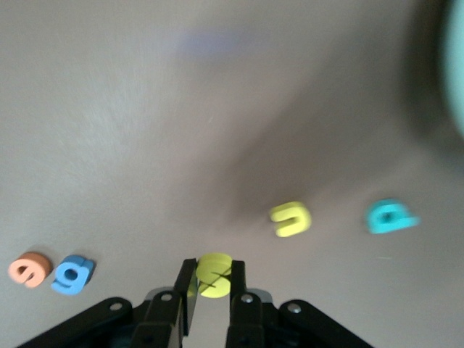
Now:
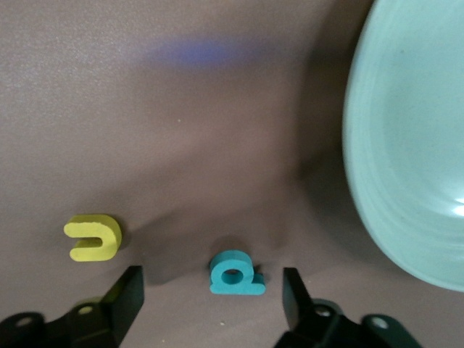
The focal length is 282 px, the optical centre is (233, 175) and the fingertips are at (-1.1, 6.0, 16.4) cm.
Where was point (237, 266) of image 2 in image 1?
[387, 209]
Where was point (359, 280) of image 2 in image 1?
out of view
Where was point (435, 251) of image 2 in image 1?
out of view
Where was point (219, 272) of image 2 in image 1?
[373, 218]
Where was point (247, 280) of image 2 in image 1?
[400, 217]
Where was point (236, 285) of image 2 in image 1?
[392, 223]
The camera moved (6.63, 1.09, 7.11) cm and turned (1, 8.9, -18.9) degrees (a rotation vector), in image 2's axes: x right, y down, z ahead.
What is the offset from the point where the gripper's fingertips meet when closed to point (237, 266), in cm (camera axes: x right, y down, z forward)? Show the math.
In image 1: (387, 209)
Lens distortion: small
Without the rotation = (387, 209) rotated by (-1, -8.9, 18.9) degrees = (317, 250)
Disparity in x = 317 - 237 = 80 px
Pixels from centre = 317 - 233 = 84 px
Depth = (focal length × move right - pixels from centre × move ahead) / disparity = (282 × 6.63 - 84 × 7.11) / 80 = (1869.66 - 597.24) / 80 = 1272.42 / 80 = 15.9 cm
Right of the camera = (x - centre x) × depth / focal length = (237 - 233) × 15.9 / 282 = 0.2 cm
Down from the camera = (y - centre y) × depth / focal length = (266 - 175) × 15.9 / 282 = 5.1 cm
Offset = (right, down, depth) - fingertips = (0.2, 5.1, 15.9) - (-1.1, 6.0, 16.4) = (1.3, -0.9, -0.5) cm
Is that point where the fingertips would close? yes
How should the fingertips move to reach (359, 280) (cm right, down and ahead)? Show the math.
In image 1: out of view, so can't triangulate
Depth by eye ≈ 17.0 cm
Right of the camera = (x - centre x) × depth / focal length = (359 - 233) × 17.0 / 282 = 7.6 cm
Down from the camera = (y - centre y) × depth / focal length = (280 - 175) × 17.0 / 282 = 6.3 cm
Offset = (right, down, depth) - fingertips = (7.6, 6.3, 17.0) - (-1.1, 6.0, 16.4) = (8.7, 0.3, 0.6) cm
Is that point where the fingertips would close? no
